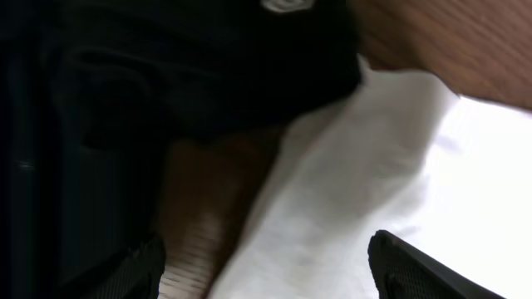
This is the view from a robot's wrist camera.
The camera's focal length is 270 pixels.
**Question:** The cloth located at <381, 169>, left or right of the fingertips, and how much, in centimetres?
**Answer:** 5.1 centimetres to the right

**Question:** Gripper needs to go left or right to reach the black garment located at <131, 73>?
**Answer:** left

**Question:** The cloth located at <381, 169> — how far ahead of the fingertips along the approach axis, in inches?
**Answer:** 1.3 inches

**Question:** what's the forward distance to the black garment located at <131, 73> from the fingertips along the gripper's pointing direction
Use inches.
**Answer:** 0.6 inches

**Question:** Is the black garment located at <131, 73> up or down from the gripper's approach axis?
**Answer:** up

